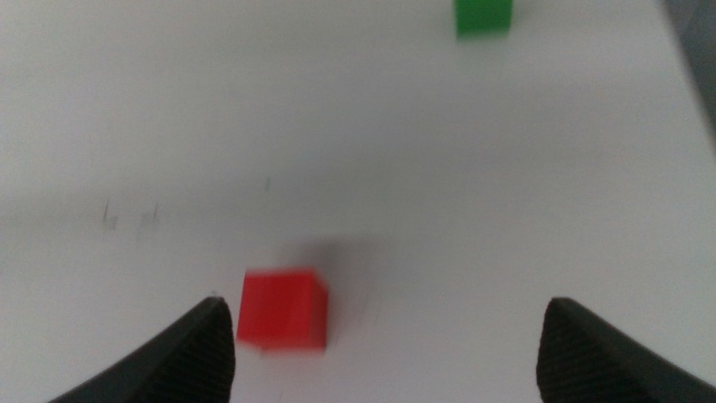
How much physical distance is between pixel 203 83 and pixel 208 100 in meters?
0.022

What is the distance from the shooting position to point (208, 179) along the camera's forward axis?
457 mm

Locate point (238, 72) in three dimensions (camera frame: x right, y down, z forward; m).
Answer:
(-0.119, -0.127, 0.504)

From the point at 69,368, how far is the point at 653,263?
0.456 metres

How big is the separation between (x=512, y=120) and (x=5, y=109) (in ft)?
1.675

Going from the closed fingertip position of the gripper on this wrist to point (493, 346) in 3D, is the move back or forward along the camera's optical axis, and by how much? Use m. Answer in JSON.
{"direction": "forward", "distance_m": 0.245}

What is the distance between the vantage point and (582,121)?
0.424m

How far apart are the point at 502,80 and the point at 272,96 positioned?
21.4 cm

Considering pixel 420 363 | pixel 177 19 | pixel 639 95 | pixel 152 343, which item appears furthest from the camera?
pixel 177 19

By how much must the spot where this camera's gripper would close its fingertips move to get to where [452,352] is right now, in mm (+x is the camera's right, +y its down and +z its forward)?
(61, 78, 248)

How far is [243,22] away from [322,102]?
0.138 m

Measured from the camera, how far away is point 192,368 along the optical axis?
0.093m

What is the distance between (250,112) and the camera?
0.481 meters

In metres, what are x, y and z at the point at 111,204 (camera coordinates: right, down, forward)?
(-0.224, 0.004, 0.462)

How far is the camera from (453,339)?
14.57 inches

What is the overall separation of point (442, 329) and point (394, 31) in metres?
0.288

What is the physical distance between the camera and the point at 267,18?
527 millimetres

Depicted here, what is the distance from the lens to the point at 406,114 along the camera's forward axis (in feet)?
1.491

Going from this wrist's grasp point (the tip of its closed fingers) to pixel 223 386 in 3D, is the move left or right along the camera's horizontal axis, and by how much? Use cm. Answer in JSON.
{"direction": "left", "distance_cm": 3.6}

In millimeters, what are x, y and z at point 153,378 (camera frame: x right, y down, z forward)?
(-32, 28, 79)

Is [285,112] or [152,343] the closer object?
[152,343]

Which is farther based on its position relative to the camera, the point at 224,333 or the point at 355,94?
the point at 355,94

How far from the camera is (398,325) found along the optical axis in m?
0.380

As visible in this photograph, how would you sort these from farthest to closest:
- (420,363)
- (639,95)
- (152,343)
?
(639,95), (420,363), (152,343)

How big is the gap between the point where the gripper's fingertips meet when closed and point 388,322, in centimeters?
27.1

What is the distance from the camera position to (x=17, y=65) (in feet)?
1.813

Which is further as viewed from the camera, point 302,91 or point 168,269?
point 302,91
